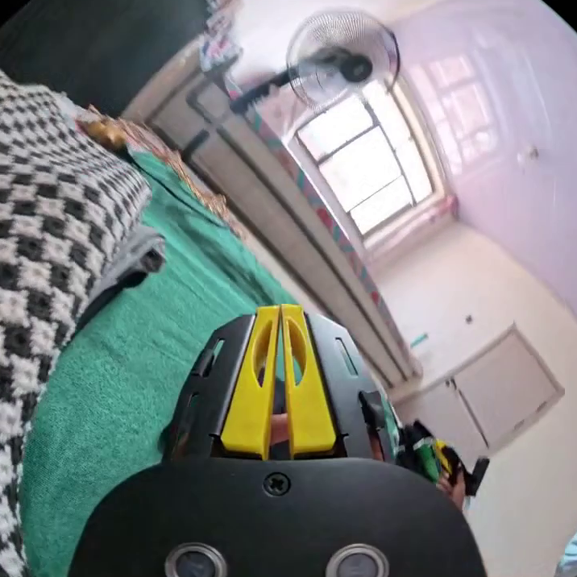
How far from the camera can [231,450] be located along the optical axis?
0.056 meters

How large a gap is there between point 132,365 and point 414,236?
486.3 centimetres

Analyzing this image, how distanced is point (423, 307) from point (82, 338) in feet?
13.714

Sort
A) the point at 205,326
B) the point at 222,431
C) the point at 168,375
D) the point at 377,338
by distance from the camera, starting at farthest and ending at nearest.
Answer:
1. the point at 377,338
2. the point at 205,326
3. the point at 168,375
4. the point at 222,431

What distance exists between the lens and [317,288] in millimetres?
1991

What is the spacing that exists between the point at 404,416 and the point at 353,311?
6.473 feet

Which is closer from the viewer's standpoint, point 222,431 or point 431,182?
point 222,431

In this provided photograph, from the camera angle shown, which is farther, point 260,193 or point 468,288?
point 468,288

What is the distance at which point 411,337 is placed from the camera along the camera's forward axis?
334.1 centimetres

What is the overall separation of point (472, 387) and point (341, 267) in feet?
8.705

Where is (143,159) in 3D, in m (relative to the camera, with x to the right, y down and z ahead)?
(-0.425, -0.397, 0.539)

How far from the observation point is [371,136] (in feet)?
10.514

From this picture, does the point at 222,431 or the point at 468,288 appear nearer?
the point at 222,431

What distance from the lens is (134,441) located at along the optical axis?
18.0 cm

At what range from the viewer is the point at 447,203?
364.2 centimetres

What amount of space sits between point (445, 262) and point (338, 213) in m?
2.204

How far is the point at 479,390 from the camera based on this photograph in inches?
89.28

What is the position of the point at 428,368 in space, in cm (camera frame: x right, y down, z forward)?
(211.8, 115.8, 290.6)

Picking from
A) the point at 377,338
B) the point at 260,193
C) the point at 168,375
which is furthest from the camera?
the point at 377,338

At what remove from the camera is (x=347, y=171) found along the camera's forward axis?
11.681 feet

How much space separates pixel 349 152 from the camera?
3.376 metres

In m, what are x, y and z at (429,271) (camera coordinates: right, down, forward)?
(2.634, -0.353, 3.782)

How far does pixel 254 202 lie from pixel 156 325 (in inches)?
54.08
